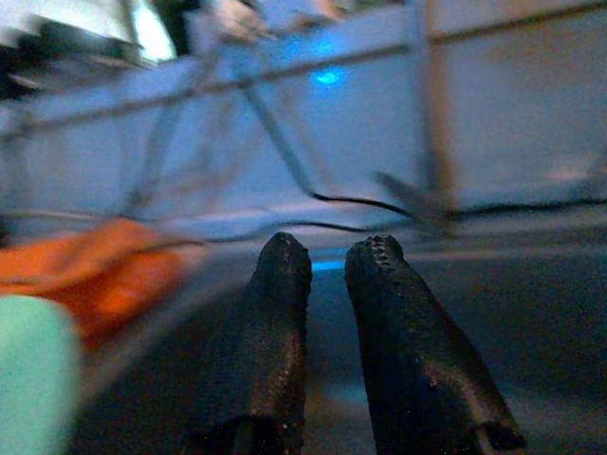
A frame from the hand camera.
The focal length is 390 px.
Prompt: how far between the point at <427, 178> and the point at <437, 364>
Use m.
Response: 0.380 m.

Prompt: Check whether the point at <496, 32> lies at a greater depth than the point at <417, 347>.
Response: Yes.

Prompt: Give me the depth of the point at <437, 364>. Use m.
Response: 0.058 m.

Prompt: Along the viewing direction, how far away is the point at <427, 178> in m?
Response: 0.414 m.

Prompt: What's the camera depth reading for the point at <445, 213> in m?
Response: 0.402 m.

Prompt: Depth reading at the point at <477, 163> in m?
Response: 0.430 m.

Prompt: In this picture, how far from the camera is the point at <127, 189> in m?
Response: 0.541 m.

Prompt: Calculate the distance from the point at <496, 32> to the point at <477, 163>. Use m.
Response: 0.134 m.

